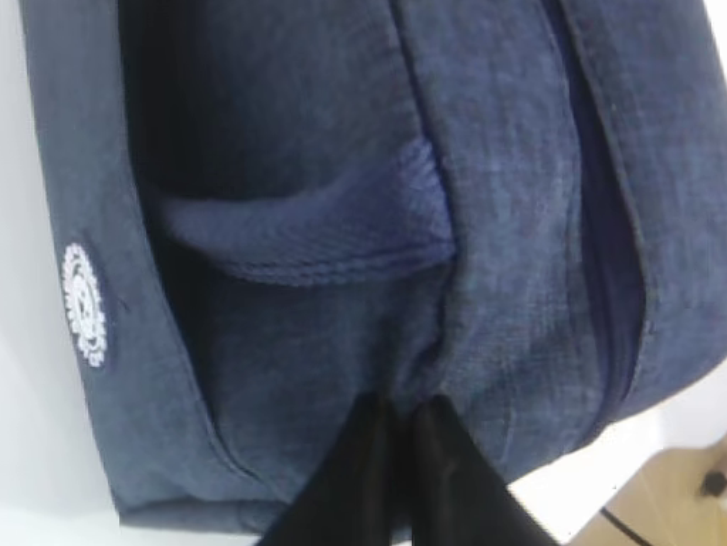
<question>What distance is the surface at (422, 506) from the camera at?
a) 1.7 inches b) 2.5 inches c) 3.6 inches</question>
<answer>c</answer>
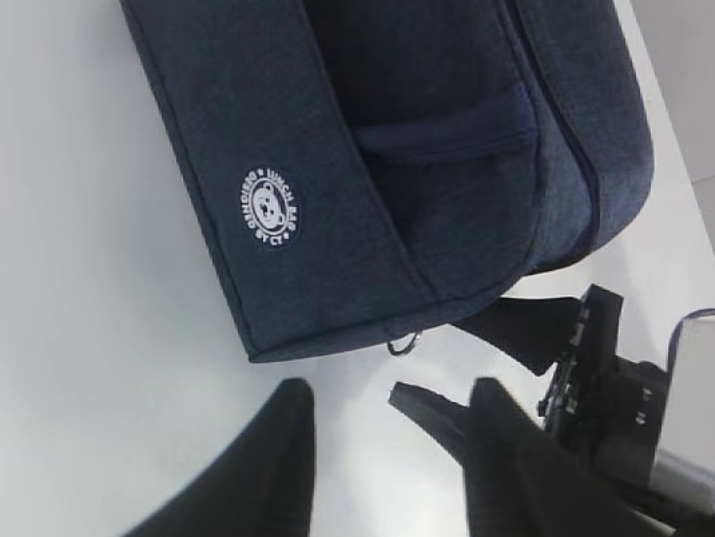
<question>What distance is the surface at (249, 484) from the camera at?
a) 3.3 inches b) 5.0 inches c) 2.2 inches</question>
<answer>a</answer>
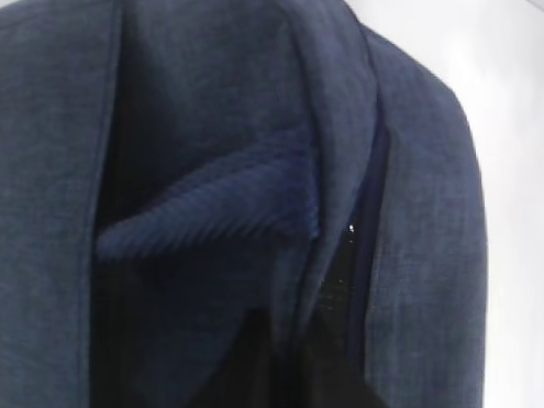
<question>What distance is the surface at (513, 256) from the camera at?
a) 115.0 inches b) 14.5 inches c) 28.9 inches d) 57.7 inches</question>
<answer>b</answer>
